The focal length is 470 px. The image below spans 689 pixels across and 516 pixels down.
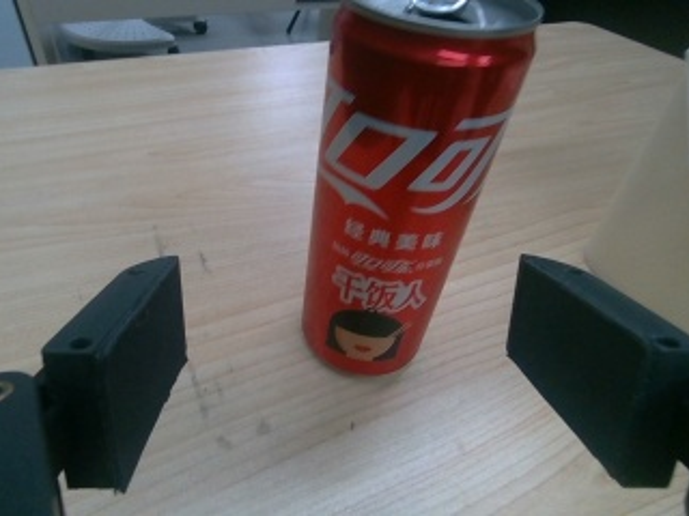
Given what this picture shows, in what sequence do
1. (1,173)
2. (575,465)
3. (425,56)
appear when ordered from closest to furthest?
(425,56) < (575,465) < (1,173)

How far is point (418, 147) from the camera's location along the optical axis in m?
0.131

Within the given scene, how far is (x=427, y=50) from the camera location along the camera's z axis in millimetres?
116

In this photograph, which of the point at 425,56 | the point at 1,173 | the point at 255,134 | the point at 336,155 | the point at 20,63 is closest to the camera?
the point at 425,56

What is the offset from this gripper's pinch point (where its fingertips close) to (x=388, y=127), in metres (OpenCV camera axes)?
(0.013, -0.043, 0.015)

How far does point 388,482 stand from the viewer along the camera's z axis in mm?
182

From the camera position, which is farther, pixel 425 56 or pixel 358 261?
pixel 358 261

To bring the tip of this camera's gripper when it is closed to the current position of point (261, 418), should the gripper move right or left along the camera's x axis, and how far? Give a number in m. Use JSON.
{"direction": "left", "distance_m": 0.033}

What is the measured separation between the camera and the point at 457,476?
7.41 inches

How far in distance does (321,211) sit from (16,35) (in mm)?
1494

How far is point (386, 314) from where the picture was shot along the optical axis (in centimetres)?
18.1

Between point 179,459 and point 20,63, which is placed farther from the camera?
point 20,63

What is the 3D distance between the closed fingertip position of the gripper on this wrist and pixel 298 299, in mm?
131

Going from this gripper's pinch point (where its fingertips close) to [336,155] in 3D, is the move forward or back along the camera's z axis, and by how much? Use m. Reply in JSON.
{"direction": "forward", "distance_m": 0.031}

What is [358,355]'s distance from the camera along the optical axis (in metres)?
0.199

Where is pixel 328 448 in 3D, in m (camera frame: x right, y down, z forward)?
(-0.007, 0.077, 0.188)

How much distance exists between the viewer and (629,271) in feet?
0.887

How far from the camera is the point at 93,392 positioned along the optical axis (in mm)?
63

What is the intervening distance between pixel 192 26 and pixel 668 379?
2.532m

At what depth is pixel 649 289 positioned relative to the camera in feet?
0.860

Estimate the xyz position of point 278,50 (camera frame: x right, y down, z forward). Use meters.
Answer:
(-0.071, -0.224, 0.497)

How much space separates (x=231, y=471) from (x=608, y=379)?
0.143m

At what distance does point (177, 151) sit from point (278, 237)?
0.387 ft

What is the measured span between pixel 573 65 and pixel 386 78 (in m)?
0.535

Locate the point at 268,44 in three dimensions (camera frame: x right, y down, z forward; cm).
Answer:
(-36.2, -100.6, 216.5)

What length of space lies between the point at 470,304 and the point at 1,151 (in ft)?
1.065

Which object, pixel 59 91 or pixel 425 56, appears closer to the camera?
pixel 425 56
